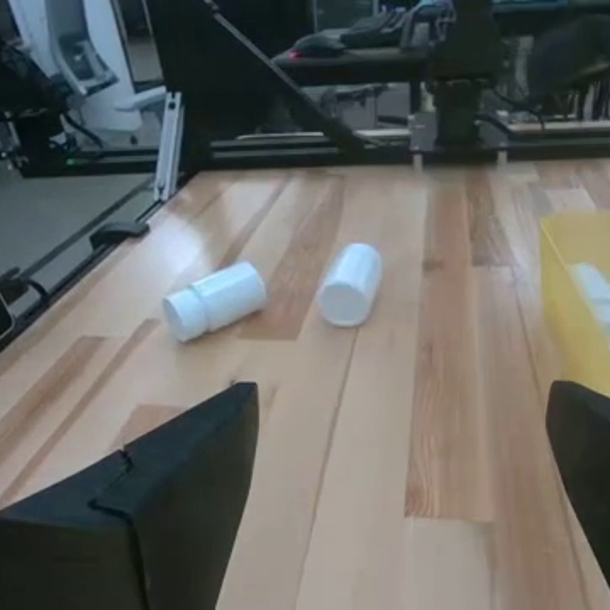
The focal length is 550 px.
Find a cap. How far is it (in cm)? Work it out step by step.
Location: (183, 305)
Endpoints: (175, 293), (197, 336)
Span in the image = sqrt((197 - 175)^2 + (336 - 293)^2) = 48 px
True span ≈ 3.4 cm
Distance from the camera = focal length * true span / span in the image = 550 * 3.4 / 48 = 39.0 cm
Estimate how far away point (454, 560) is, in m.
0.249
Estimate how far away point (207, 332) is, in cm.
42.0
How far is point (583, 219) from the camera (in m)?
0.392
